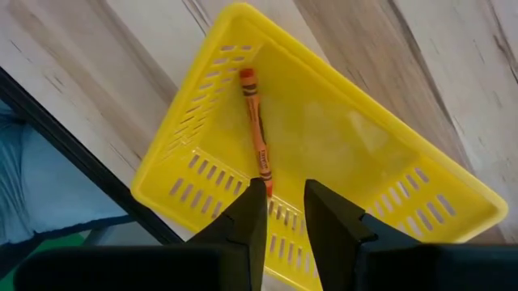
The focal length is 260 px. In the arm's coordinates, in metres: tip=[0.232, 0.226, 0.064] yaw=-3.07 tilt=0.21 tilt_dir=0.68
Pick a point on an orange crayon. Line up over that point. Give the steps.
Orange crayon: at (257, 128)
Where the gripper would land: (299, 124)
Offset right in the picture: about -0.025 m
Offset up in the picture: about -0.002 m
Picture right, in the arm's axes = (cos(yaw), sin(yaw)) = (cos(-3.07), sin(-3.07)) = (-0.997, -0.072)
Picture up, in the arm's axes = (-sin(yaw), cos(yaw)) = (0.072, -0.997)
Move = offset right * picture right + offset up * picture up = -0.025 * (-0.997, -0.072) + (-0.002) * (0.072, -0.997) = (0.025, 0.004) m
New position = tip + move = (0.232, 0.226) + (0.025, 0.004) = (0.257, 0.230) m
Distance to move = sqrt(0.025^2 + 0.004^2) = 0.025 m
Already lined up (within 0.02 m)? 0.025 >= 0.02, so no
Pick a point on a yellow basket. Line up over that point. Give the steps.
Yellow basket: at (388, 194)
Where the gripper would land: (299, 124)
Offset right in the picture: about 0.065 m
Offset up in the picture: about -0.046 m
Picture right, in the arm's axes = (cos(yaw), sin(yaw)) = (cos(-3.07), sin(-3.07)) = (-0.997, -0.072)
Picture up, in the arm's axes = (-sin(yaw), cos(yaw)) = (0.072, -0.997)
Move = offset right * picture right + offset up * picture up = 0.065 * (-0.997, -0.072) + (-0.046) * (0.072, -0.997) = (-0.068, 0.041) m
New position = tip + move = (0.232, 0.226) + (-0.068, 0.041) = (0.164, 0.267) m
Distance to move = sqrt((-0.068)^2 + 0.041^2) = 0.079 m
Already lined up (within 0.02 m)? 0.079 >= 0.02, so no
